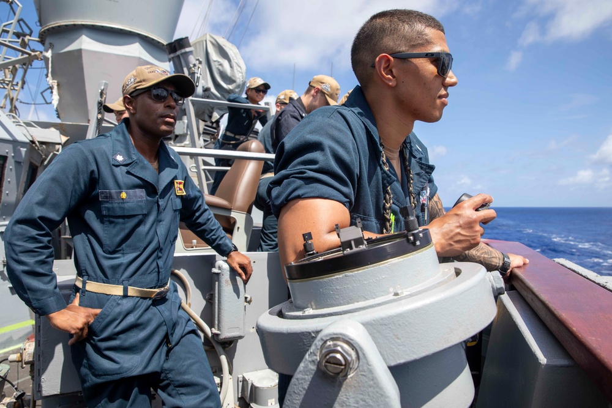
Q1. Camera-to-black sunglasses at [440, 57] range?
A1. I'd say 128cm.

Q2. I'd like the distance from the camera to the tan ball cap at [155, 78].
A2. Around 188cm.

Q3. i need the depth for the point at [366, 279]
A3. About 95cm from the camera.

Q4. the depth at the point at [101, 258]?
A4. That's 162cm.

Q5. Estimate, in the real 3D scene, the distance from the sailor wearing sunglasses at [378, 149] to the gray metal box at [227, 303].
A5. It comes to 102cm.

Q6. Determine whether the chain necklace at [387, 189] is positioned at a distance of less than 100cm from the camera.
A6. no

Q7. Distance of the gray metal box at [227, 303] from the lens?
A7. It's roughly 206cm from the lens.

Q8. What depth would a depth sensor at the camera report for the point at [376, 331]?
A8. About 90cm from the camera.

